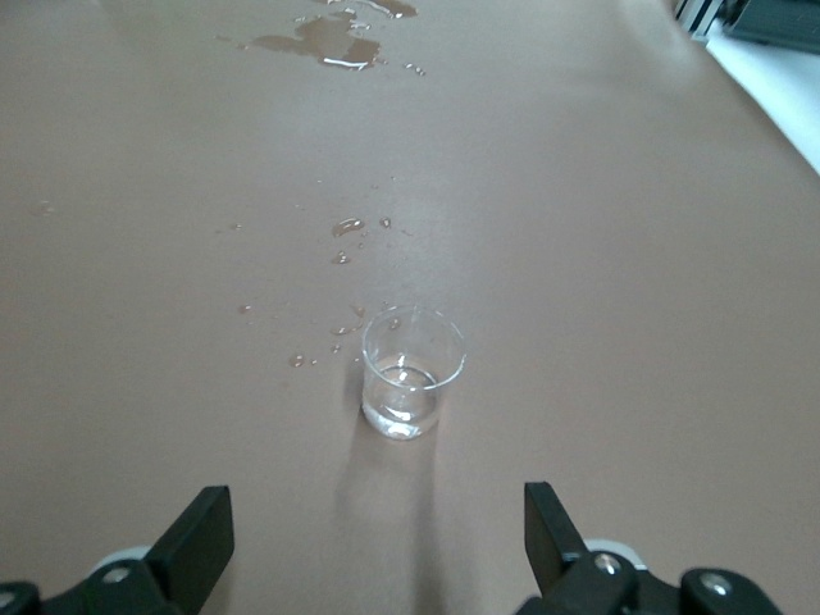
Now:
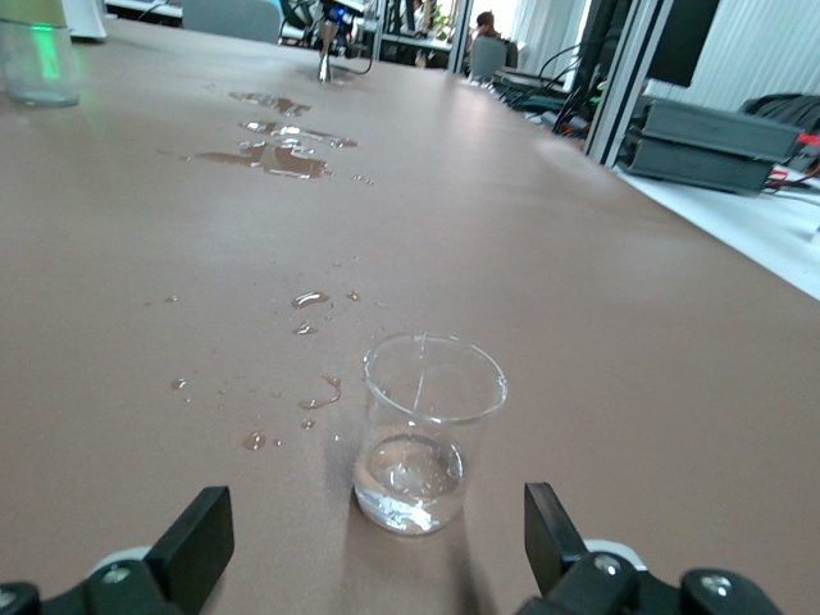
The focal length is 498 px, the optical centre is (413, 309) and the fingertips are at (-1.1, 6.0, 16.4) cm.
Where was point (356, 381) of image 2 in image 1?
[377, 311]
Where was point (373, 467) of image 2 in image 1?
[373, 395]
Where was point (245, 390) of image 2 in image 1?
[291, 316]
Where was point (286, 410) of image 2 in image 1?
[321, 335]
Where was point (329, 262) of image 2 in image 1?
[370, 182]
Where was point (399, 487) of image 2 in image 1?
[390, 410]
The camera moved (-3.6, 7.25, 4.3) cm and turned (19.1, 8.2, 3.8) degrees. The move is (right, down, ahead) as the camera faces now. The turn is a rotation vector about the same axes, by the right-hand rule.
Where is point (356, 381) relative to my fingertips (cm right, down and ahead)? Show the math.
Same point in image 1: (377, 311)
Lens distortion: small
With the camera's turn undone = (377, 311) rotated by (-19.1, -8.2, -3.8) degrees = (305, 491)
Shift in y = 491 − 381 = 110 px
Pixels from centre = 491 − 309 = 182 px
Depth = (focal length × move down − pixels from centre × move ahead) / shift = (498 × 7.25 − 182 × 4.3) / 110 = (3610.5 − 782.6) / 110 = 2827.9 / 110 = 25.7 cm
Right of the camera = (x − centre x) × depth / focal length = (356 − 413) × 25.7 / 498 = -2.9 cm
Down from the camera = (y − centre y) × depth / focal length = (381 − 309) × 25.7 / 498 = 3.7 cm
From the fingertips = (right, down, depth) − fingertips = (-2.9, 3.7, 25.7) − (-1.1, 6.0, 16.4) = (-1.8, -2.3, 9.3) cm
If I closed now, would that point be between the fingertips? no
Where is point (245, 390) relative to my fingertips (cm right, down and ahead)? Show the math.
Same point in image 1: (291, 316)
Lens distortion: small
With the camera's turn undone = (291, 316) rotated by (-19.1, -8.2, -3.8) degrees = (207, 506)
Shift in y = 506 − 390 = 116 px
Pixels from centre = 506 − 309 = 197 px
Depth = (focal length × move down − pixels from centre × move ahead) / shift = (498 × 7.25 − 197 × 4.3) / 116 = (3610.5 − 847.1) / 116 = 2763.4 / 116 = 23.8 cm
Right of the camera = (x − centre x) × depth / focal length = (245 − 413) × 23.8 / 498 = -8.0 cm
Down from the camera = (y − centre y) × depth / focal length = (390 − 309) × 23.8 / 498 = 3.9 cm
From the fingertips = (right, down, depth) − fingertips = (-8.0, 3.9, 23.8) − (-1.1, 6.0, 16.4) = (-6.9, -2.1, 7.4) cm
If I closed now, would that point be between the fingertips? no
